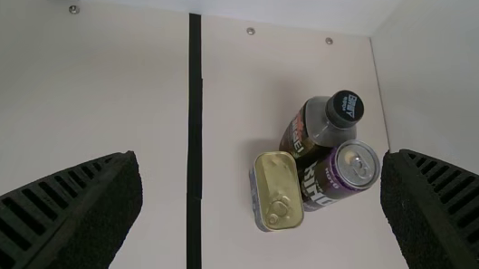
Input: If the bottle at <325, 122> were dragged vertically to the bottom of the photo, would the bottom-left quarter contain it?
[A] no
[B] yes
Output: [A] no
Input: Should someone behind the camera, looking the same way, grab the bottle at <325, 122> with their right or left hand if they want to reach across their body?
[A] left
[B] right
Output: [A] left
